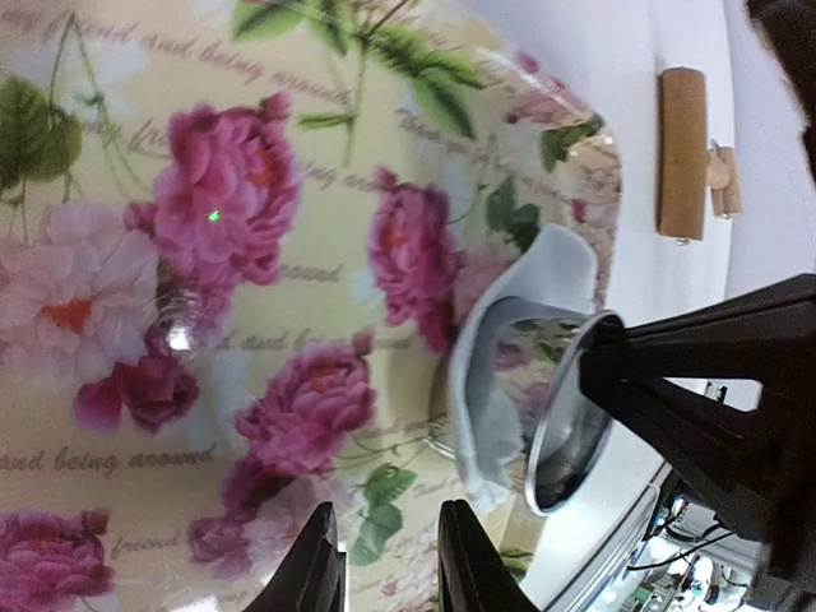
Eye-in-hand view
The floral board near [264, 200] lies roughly 7.6 centimetres from the fingertips.
